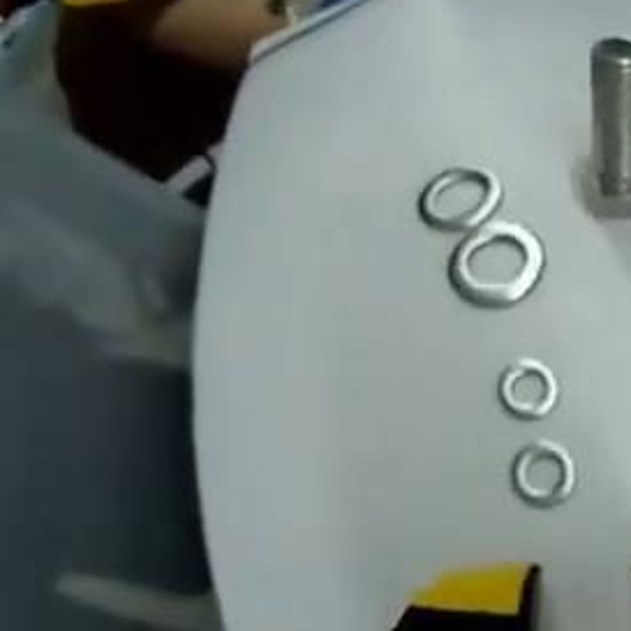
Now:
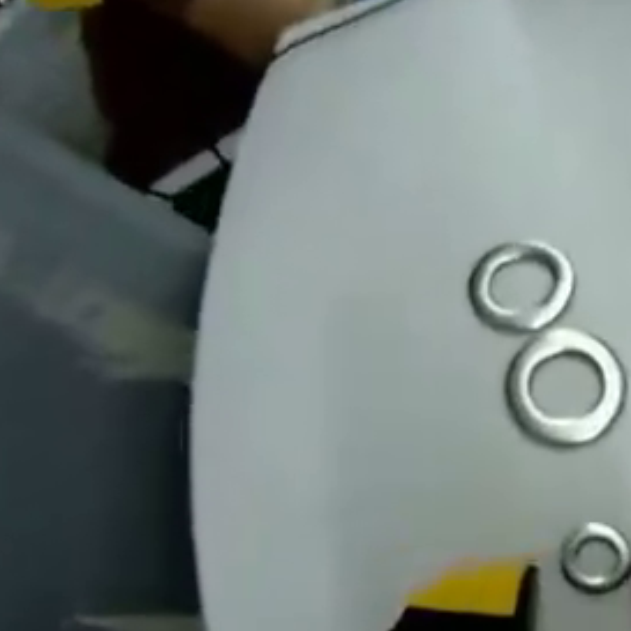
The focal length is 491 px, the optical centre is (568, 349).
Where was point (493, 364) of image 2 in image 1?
[438, 253]
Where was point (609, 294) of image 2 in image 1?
[530, 195]
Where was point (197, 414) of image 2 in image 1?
[197, 338]
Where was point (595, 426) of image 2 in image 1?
[521, 286]
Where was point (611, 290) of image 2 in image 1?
[532, 192]
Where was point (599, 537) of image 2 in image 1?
[528, 370]
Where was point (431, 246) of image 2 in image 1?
[388, 181]
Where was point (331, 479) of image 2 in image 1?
[310, 360]
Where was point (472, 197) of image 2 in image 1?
[420, 143]
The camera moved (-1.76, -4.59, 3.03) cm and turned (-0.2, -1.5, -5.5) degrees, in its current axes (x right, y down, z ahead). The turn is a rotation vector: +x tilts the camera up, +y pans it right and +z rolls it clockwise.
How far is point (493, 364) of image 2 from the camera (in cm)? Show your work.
Same point in image 1: (438, 253)
Lens distortion: small
Corrected for the turn = (438, 253) rotated by (0.2, 1.5, 5.5) degrees = (461, 240)
Parallax in y = 240 - 364 = -124 px
Pixels from centre = 240 - 349 = -109 px
Depth = (focal length · move down - pixels from centre · move ahead) / parallax = (491 · (-4.59) - (-109) · 3.03) / (-124) = (-2253.69 - (-330.27)) / (-124) = -1923.42 / (-124) = 15.5 cm
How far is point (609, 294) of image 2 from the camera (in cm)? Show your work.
Same point in image 1: (530, 195)
Lens distortion: too large to triangulate
Depth by eye ≈ 16.0 cm
